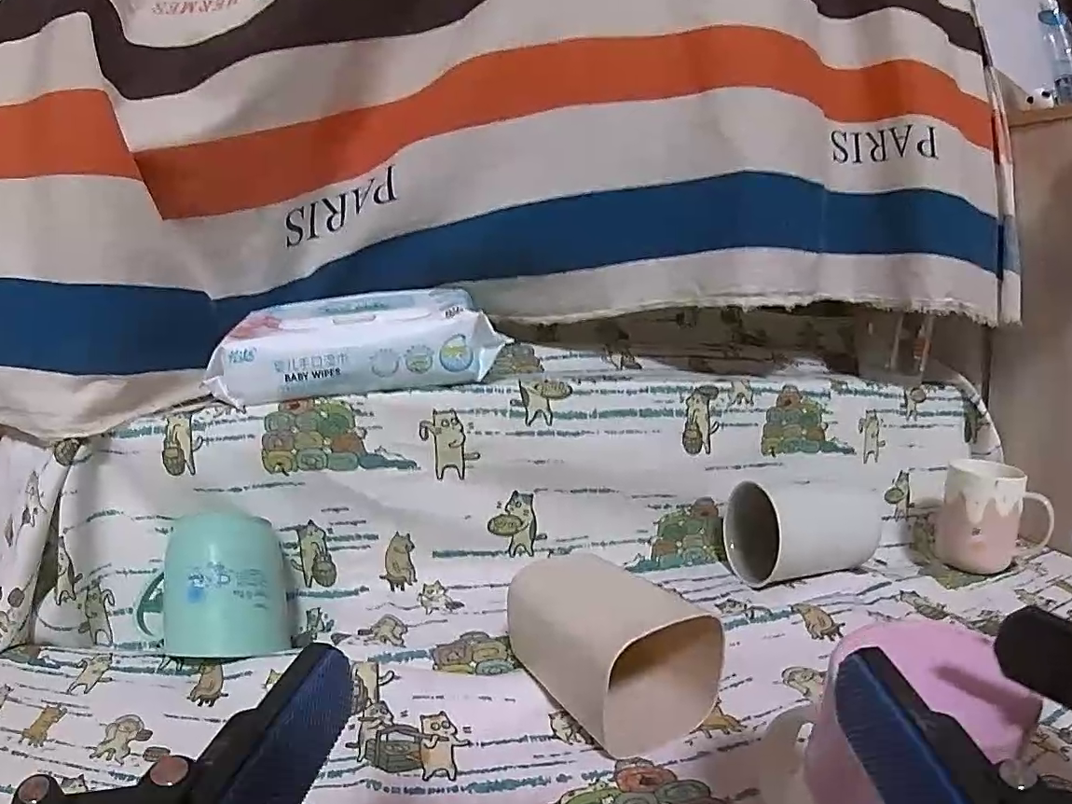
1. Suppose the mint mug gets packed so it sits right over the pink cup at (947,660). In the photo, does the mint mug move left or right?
Right
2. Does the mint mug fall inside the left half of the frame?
Yes
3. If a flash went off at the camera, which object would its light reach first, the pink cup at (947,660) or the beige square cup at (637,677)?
The pink cup
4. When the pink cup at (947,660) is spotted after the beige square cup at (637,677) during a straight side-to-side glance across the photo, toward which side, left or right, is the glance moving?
Right
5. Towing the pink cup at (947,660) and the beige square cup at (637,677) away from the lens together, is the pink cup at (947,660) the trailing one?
Yes
